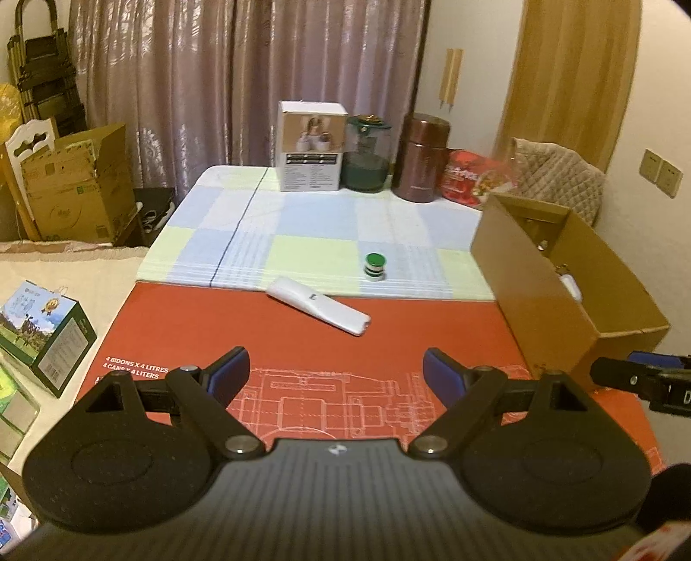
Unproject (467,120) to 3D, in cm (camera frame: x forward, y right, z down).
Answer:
(91.0, 42.4, -50.0)

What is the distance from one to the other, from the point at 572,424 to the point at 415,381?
0.318m

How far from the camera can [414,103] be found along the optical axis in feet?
4.577

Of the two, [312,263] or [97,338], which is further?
[97,338]

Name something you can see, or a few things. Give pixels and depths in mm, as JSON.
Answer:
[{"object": "open cardboard box", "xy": [562, 294], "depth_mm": 318}, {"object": "checked cloth", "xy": [302, 225], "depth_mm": 592}, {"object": "red printed sheet", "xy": [302, 341], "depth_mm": 390}]

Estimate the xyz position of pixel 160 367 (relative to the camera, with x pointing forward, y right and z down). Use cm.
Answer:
(32.8, -20.7, 11.1)

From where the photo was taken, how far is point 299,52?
126.7 cm

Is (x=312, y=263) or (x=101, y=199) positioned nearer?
(x=312, y=263)

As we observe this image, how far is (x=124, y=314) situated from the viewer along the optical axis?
38.0 centimetres

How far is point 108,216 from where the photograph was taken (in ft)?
3.106

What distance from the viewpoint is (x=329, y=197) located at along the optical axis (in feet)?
2.261

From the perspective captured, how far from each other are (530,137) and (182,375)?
968 mm

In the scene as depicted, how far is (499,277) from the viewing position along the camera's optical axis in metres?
0.474

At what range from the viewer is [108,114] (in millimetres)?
1259

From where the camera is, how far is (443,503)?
43mm

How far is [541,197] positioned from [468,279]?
502 mm

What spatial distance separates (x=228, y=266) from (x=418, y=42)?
55.13 inches

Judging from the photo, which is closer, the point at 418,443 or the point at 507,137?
the point at 418,443
